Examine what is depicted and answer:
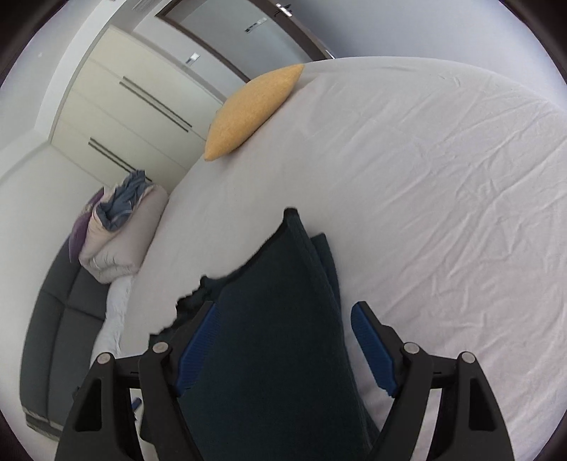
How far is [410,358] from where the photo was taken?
62mm

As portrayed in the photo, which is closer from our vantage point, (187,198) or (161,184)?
(187,198)

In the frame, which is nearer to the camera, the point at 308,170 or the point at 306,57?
the point at 308,170

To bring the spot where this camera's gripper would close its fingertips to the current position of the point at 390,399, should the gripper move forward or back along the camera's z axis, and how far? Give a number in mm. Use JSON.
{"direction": "back", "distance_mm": 22}

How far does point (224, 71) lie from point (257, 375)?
2.91m

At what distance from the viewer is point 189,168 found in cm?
217.0

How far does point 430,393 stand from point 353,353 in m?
0.07

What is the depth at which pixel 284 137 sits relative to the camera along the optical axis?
46.6 centimetres

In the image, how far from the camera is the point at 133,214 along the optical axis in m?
1.09

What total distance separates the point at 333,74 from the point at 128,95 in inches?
85.83

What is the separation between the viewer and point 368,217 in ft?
0.65

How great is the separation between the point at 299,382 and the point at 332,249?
0.421ft

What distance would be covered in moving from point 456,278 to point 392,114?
9.81 inches

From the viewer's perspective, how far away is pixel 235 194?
0.50 metres

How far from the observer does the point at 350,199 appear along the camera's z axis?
226 mm

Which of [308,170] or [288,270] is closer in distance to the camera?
[288,270]

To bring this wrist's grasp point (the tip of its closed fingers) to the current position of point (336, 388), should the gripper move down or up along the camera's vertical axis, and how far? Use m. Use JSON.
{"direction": "down", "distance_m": 0.073}

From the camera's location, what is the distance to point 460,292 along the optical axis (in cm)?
10.9

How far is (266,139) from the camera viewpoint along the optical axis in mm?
541

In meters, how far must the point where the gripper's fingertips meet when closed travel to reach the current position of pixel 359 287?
0.07

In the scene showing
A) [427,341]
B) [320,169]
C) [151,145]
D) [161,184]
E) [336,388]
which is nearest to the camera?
[427,341]

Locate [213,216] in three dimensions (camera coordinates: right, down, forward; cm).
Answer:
(-18.3, -6.7, 53.6)

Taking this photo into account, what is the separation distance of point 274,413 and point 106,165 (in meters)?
2.77

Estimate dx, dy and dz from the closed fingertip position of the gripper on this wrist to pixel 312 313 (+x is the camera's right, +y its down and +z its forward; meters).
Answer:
(0.023, 0.025, 0.051)

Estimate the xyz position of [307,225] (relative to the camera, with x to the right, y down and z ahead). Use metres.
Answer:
(0.027, -0.020, 0.259)

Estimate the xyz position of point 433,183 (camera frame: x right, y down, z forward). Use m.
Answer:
(0.135, -0.054, 0.158)

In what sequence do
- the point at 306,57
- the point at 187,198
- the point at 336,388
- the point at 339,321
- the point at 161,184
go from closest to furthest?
1. the point at 336,388
2. the point at 339,321
3. the point at 187,198
4. the point at 161,184
5. the point at 306,57
